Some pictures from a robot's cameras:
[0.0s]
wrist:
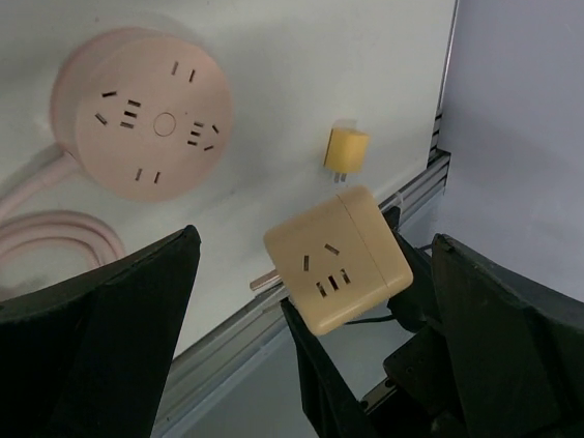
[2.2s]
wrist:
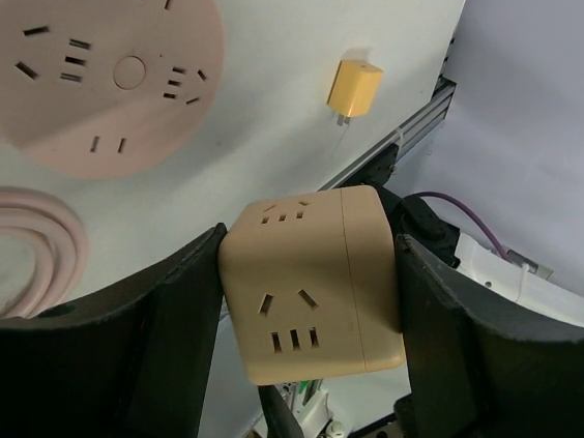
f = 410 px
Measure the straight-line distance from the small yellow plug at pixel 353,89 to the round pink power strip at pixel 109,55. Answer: Around 22 cm.
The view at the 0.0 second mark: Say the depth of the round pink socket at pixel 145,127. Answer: Around 23 cm.
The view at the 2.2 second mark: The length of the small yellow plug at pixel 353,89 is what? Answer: Around 6 cm.
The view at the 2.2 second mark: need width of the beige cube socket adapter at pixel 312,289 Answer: Around 6 cm.
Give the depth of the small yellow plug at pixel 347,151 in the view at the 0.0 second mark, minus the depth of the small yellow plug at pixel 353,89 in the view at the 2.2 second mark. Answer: 7 cm.
